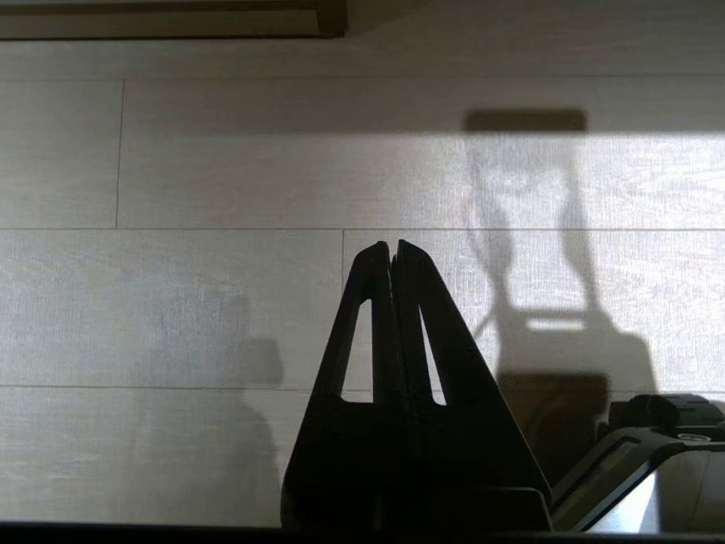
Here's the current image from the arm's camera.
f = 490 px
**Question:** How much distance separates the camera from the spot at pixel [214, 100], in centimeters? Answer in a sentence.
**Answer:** Measured from the camera, the spot at pixel [214, 100] is 62.4 centimeters away.

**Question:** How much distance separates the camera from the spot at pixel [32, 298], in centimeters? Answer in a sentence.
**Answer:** Measured from the camera, the spot at pixel [32, 298] is 60.6 centimeters away.

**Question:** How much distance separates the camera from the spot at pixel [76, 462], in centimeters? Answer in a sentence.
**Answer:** Measured from the camera, the spot at pixel [76, 462] is 58.8 centimeters away.

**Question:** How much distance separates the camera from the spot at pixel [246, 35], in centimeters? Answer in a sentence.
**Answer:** Measured from the camera, the spot at pixel [246, 35] is 62.1 centimeters away.

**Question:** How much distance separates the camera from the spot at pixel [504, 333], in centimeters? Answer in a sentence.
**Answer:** Measured from the camera, the spot at pixel [504, 333] is 59.8 centimeters away.

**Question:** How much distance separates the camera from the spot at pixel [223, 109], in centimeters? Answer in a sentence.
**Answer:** Measured from the camera, the spot at pixel [223, 109] is 62.3 centimeters away.

